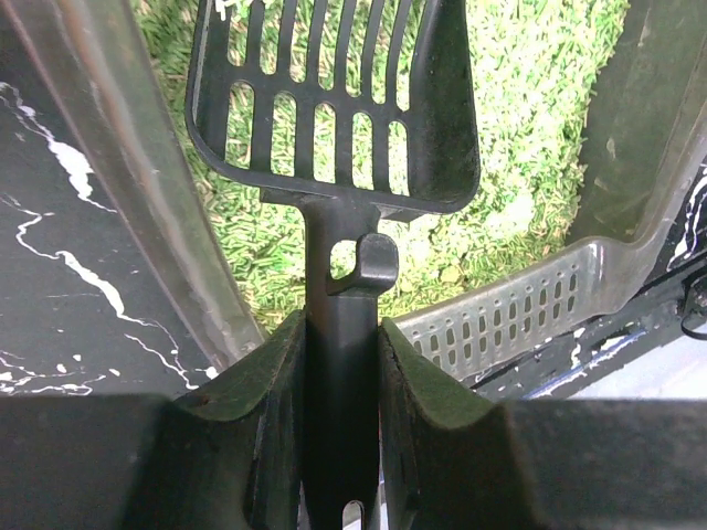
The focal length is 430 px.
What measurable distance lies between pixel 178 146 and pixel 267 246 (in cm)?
11.0

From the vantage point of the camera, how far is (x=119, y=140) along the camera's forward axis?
11.0 cm

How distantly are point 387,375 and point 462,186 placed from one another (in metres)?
0.08

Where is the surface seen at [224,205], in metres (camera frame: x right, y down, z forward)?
(-0.056, -0.029, 0.200)

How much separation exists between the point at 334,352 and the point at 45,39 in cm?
10.8

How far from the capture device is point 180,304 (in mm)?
167

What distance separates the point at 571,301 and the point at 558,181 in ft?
0.25

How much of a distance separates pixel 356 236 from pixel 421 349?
127 millimetres

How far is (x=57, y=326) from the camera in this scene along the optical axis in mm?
236

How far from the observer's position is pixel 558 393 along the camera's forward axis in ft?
1.61

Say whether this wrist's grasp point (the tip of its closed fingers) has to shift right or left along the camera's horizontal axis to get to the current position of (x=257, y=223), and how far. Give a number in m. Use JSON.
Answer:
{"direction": "left", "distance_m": 0.042}

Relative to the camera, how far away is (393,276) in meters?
0.11

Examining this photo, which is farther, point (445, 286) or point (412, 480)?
point (445, 286)

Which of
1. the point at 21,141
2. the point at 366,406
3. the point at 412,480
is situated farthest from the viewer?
the point at 21,141

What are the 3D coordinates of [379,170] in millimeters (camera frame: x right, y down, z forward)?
(12, -34, 151)

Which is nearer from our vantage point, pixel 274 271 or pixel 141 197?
pixel 141 197

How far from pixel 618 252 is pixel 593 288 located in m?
0.03

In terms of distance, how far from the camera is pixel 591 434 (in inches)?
1.26

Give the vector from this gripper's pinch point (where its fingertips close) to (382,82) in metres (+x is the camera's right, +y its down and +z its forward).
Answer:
(0.016, -0.090, 0.016)

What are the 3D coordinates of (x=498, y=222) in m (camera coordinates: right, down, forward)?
(0.086, -0.025, 0.242)

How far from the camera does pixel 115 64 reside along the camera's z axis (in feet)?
0.32

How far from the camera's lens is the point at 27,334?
0.23m

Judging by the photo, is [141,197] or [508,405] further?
[141,197]

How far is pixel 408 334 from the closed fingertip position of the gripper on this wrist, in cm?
8.8

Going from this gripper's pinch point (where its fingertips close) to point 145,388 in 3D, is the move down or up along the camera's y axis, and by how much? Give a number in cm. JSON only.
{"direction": "down", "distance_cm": 6.0}

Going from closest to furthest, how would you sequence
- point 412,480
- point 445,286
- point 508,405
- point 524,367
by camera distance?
point 508,405, point 412,480, point 445,286, point 524,367

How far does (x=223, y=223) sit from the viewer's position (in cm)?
20.1
